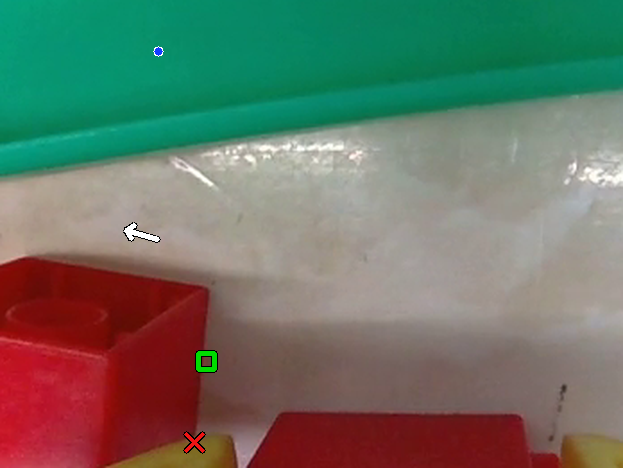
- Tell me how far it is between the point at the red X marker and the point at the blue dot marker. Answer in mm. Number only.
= 48
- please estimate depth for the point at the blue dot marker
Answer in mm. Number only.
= 68
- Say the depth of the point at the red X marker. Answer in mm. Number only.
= 90
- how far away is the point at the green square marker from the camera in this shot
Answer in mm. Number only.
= 117
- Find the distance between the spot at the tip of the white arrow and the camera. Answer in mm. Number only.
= 116
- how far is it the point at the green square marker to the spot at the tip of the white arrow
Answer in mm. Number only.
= 24
